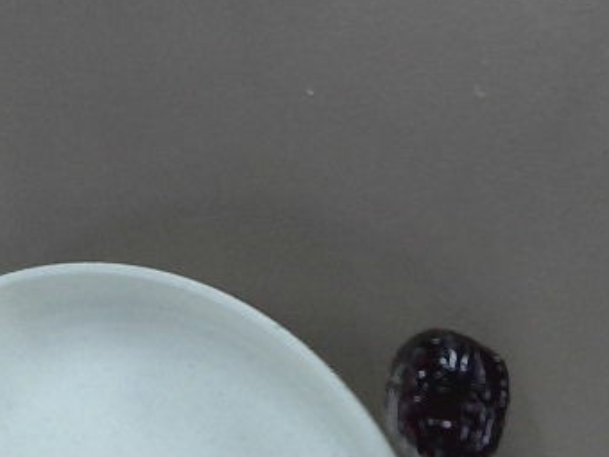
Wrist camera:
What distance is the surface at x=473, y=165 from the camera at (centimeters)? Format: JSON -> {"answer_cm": 24.6}
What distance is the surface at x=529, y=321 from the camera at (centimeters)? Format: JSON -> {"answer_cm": 24.0}
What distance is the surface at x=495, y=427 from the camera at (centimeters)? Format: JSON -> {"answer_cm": 15.8}
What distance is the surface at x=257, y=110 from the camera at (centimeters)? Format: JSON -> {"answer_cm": 26.3}
